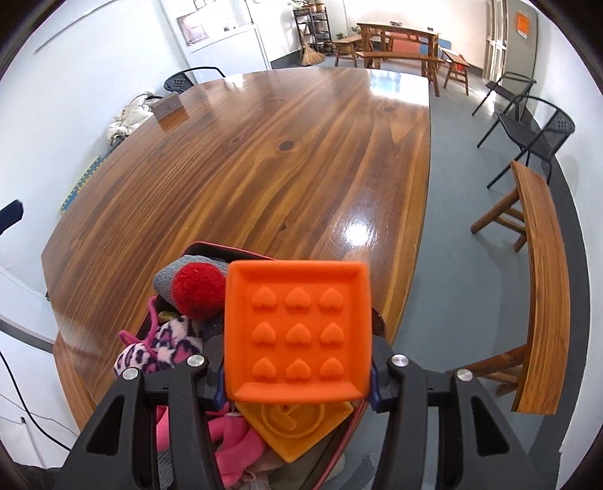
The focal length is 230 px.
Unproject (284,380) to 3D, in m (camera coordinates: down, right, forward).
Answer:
(0.045, -0.004, 0.077)

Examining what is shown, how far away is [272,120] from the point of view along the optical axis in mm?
392

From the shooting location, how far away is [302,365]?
77 mm

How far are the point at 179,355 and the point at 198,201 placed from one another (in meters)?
0.249

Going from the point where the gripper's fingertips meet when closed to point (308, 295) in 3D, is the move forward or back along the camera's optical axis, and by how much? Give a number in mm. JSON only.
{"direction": "back", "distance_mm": 45}

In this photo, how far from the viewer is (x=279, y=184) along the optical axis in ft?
0.936

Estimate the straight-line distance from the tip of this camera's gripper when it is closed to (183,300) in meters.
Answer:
0.073

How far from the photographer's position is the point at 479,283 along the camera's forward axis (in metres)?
0.763

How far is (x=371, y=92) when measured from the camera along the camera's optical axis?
0.401 m

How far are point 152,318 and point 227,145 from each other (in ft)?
1.122

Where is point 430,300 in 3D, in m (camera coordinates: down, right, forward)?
(0.179, 0.549, 0.821)

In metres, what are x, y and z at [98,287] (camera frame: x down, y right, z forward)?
(0.051, -0.329, 0.278)

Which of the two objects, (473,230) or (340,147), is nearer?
(340,147)

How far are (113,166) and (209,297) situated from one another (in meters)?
0.683

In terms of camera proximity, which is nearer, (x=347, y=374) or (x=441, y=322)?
(x=347, y=374)

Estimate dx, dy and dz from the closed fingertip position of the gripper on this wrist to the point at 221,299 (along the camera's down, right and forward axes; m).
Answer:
(-0.010, -0.048, 0.009)

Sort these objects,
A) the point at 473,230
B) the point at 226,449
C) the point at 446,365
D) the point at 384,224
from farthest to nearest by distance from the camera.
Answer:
the point at 473,230 → the point at 446,365 → the point at 384,224 → the point at 226,449

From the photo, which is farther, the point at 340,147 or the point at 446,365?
the point at 446,365

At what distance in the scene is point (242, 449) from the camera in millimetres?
103

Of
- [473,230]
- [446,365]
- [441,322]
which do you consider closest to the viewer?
[446,365]

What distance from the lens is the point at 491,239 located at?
82.2cm

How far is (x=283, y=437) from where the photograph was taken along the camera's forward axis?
0.101 m

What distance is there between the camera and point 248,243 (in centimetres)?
24.8

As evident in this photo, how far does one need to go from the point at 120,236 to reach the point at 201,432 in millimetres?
406

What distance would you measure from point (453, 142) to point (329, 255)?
1.644 m

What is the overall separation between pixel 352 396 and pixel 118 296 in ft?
1.104

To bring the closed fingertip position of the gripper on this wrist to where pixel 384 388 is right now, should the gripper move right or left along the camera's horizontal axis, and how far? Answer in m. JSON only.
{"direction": "right", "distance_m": 0.029}
